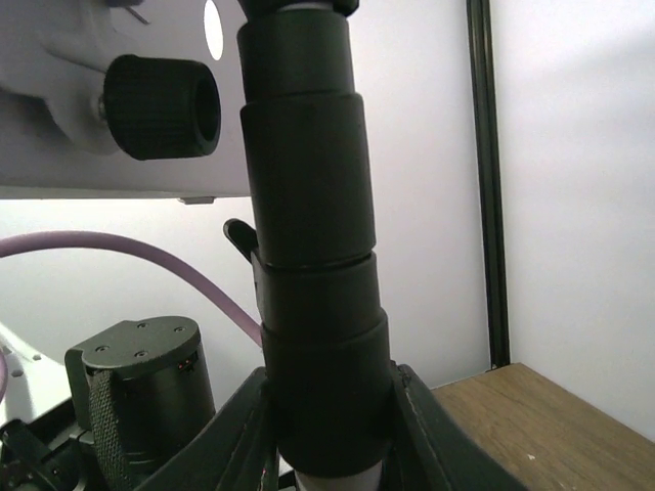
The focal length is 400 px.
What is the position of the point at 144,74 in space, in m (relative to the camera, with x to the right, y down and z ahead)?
(-0.038, -0.036, 0.083)

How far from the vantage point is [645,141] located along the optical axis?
0.496 meters

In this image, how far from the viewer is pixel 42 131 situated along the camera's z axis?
0.076 meters

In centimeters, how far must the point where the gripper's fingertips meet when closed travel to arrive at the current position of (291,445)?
1.7

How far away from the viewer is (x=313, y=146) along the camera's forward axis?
7.2 cm

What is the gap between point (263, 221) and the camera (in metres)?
0.078

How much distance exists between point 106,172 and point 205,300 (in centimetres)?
62.1

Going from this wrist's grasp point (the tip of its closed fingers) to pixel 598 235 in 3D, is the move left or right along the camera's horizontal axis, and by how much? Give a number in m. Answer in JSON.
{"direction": "right", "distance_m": 0.402}

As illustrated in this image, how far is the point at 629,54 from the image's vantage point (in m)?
0.495

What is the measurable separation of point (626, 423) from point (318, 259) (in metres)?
0.744

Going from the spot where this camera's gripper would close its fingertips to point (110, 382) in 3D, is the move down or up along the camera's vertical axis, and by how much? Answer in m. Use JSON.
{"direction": "down", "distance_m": 0.029}

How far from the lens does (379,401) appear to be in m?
0.081

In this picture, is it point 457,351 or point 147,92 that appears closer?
point 147,92

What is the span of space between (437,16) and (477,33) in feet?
0.259

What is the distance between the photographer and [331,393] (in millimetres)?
77

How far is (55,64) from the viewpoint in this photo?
0.076m

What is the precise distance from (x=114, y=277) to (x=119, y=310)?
5.5cm

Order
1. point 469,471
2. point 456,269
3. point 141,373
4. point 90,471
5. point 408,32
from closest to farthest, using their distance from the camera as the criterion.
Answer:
point 469,471 → point 141,373 → point 90,471 → point 408,32 → point 456,269

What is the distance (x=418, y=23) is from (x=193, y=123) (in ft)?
2.454

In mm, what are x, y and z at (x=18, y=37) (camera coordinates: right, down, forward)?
(-54, -37, 70)

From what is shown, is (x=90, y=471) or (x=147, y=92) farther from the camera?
(x=90, y=471)

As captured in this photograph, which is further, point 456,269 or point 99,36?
point 456,269

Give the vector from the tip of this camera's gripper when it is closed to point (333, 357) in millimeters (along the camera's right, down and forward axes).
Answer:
(0, -13, -18)

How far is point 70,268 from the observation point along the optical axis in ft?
2.037

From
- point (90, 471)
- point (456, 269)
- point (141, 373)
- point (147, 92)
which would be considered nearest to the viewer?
point (147, 92)

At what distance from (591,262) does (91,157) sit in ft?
2.273

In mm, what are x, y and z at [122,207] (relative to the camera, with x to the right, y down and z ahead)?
(-320, -60, 624)
